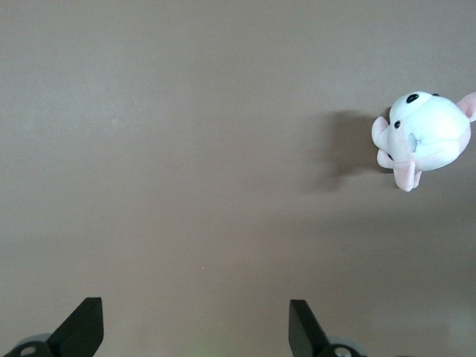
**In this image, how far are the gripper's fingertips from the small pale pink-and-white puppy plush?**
421 mm

